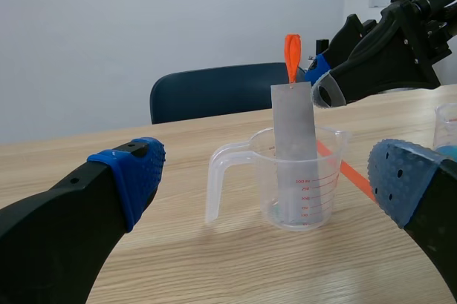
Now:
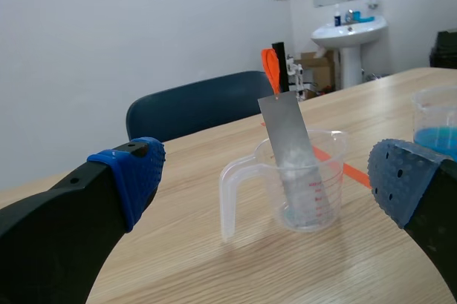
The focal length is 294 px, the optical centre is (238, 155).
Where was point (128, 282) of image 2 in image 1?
hidden
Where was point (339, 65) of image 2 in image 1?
hidden
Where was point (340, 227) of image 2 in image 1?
[328, 232]
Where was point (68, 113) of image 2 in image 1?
[102, 80]
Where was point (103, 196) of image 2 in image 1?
on the gripper
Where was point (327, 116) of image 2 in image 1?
[350, 119]
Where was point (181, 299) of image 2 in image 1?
[148, 271]
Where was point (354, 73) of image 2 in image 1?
hidden
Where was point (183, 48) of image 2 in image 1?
[224, 33]
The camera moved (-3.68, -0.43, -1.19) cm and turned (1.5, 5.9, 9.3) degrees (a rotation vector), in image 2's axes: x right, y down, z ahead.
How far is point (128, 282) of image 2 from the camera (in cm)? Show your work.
Match in image 1: hidden, so can't triangulate
Depth ≈ 28.5 cm
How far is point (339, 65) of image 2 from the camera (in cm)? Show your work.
Match in image 1: hidden, so can't triangulate
Depth ≈ 250.4 cm
